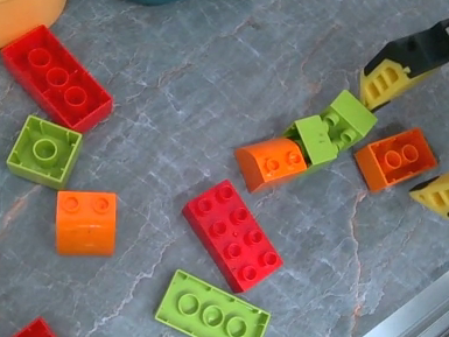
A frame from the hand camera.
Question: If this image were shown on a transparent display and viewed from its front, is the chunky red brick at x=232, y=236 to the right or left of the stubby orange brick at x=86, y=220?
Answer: Right

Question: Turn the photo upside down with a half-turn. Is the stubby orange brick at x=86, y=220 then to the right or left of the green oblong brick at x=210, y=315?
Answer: Right

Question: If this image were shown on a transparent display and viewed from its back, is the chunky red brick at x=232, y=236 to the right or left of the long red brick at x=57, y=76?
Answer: Left

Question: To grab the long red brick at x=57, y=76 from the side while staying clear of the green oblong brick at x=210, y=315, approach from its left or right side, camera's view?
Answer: Left

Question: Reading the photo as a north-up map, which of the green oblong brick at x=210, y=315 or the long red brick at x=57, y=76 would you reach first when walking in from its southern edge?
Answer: The green oblong brick

